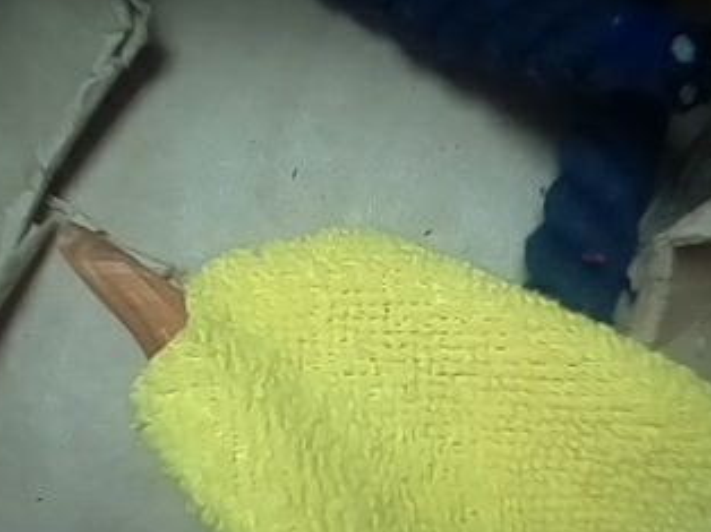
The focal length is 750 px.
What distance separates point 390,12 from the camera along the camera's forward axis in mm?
148

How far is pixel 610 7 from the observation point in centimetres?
12.0

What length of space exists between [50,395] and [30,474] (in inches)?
0.62

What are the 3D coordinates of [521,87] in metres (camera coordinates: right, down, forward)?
(0.034, -0.036, 0.156)

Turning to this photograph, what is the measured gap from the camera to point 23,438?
14.1 cm

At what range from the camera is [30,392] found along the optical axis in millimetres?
144

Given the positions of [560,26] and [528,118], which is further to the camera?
[528,118]

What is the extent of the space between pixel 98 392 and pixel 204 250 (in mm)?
35

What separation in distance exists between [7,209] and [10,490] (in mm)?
57

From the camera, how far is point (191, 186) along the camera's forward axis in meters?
0.16

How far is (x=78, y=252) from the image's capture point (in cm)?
14.7

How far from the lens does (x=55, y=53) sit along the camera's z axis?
0.16 meters

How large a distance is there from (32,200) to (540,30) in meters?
0.10

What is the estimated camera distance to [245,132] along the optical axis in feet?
0.52

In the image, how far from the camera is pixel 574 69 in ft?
0.40

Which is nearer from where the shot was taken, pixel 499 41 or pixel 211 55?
pixel 499 41

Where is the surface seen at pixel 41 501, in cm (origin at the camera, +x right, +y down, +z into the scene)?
(-6.0, 4.4, 13.6)

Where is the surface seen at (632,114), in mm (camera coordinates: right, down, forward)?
(49, -27, 135)

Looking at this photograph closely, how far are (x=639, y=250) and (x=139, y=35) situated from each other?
0.11 metres

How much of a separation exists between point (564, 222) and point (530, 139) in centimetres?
2.6
